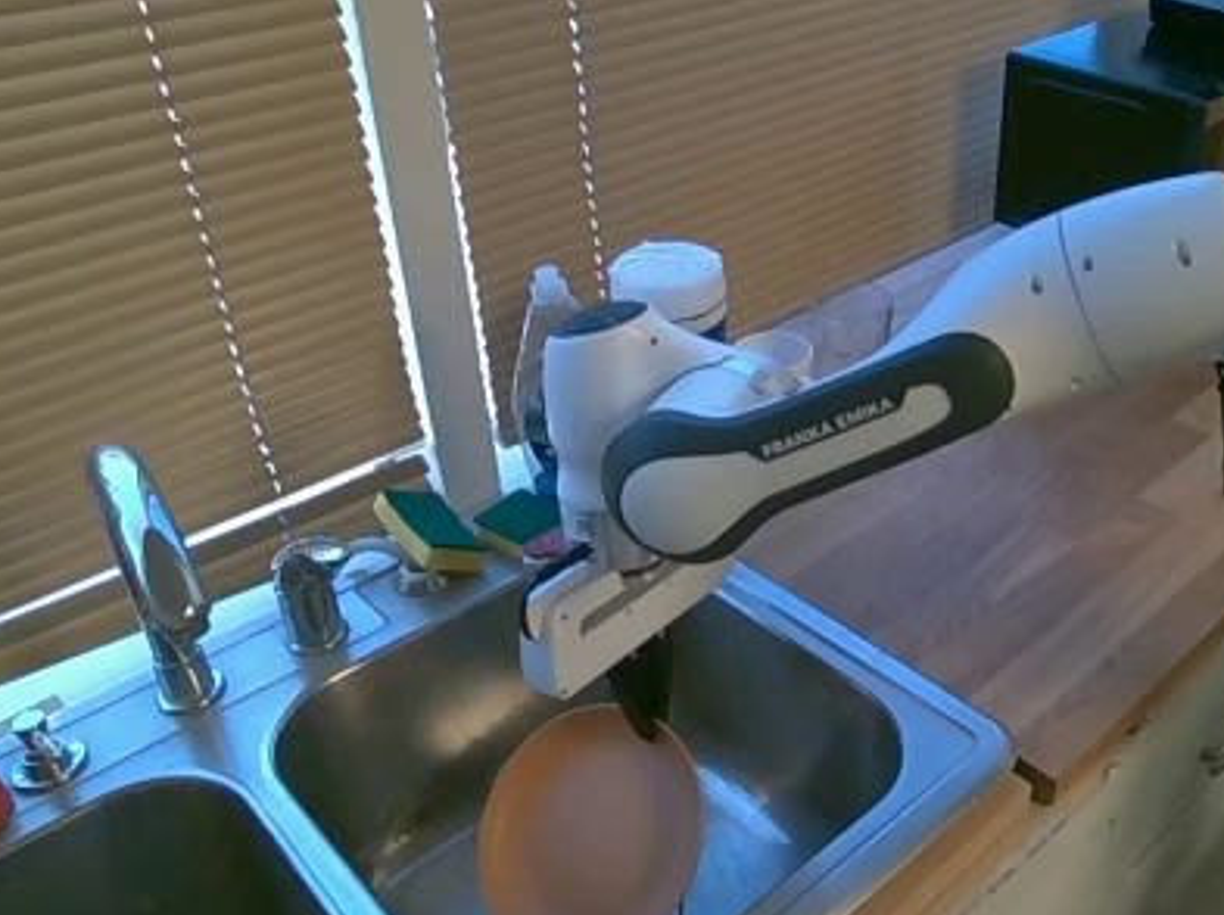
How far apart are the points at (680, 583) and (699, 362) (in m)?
0.21
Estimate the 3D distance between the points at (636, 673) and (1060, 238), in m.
0.46
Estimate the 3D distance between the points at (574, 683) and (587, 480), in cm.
14.4
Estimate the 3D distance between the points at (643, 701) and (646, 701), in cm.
0.4
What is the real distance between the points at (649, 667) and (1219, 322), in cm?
49.3
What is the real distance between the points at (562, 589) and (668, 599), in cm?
10.7
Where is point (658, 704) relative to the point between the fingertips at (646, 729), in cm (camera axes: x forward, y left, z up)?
-1.3, -1.1, 2.3
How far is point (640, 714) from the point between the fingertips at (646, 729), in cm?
2.9
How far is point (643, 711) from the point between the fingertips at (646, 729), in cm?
3.5
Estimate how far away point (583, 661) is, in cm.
88.1
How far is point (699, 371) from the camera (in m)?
0.84
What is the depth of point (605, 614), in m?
0.90
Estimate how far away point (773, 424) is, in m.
0.73
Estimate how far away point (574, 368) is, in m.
0.83
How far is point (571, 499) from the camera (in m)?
0.87
